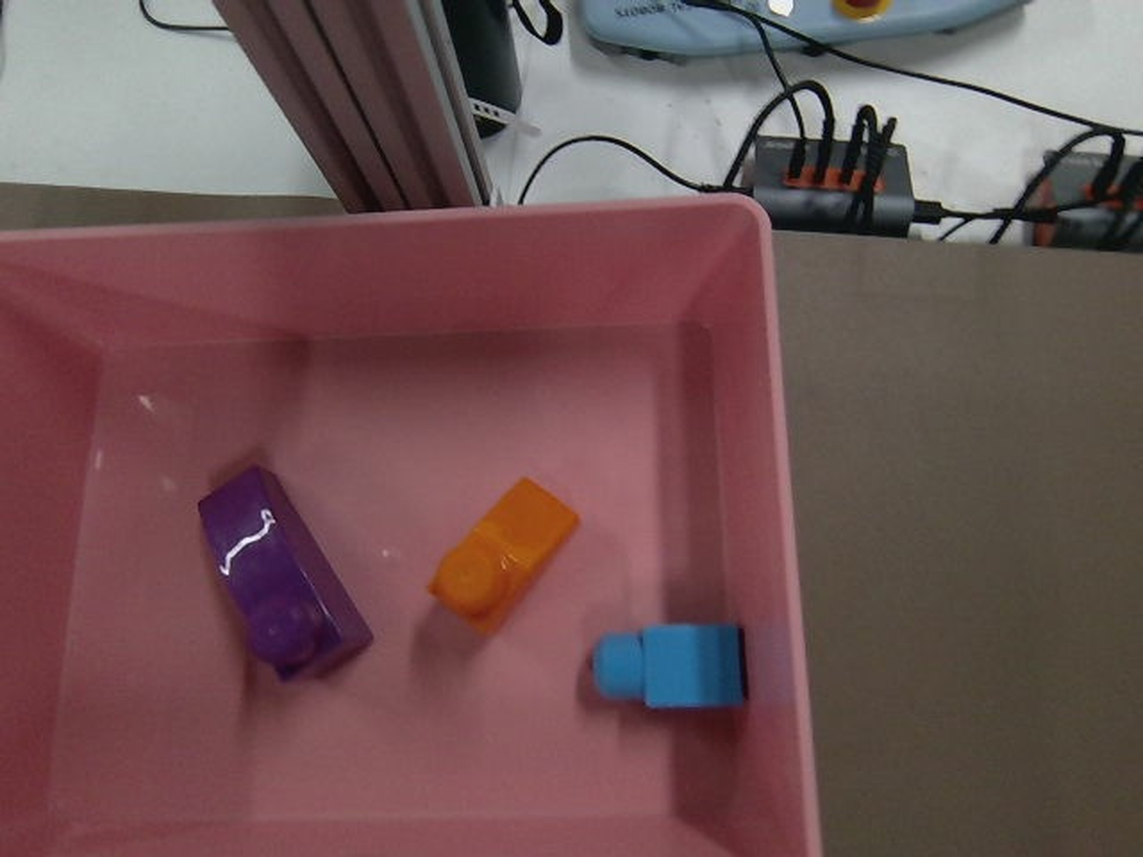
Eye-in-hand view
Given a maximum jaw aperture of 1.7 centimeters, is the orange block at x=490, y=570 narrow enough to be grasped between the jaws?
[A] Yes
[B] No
B

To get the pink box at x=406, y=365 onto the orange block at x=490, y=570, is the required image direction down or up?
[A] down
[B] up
A

